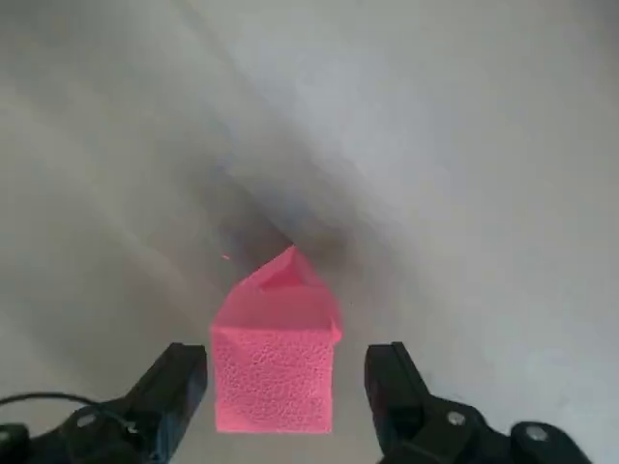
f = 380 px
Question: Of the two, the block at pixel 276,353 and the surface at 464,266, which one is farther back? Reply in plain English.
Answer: The surface at 464,266 is more distant.

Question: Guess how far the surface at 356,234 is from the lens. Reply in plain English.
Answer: Depth: 11.6 inches.

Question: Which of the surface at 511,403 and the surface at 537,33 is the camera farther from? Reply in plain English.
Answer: Probably the surface at 511,403.

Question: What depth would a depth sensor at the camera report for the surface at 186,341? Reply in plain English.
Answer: It's about 12.4 inches away.

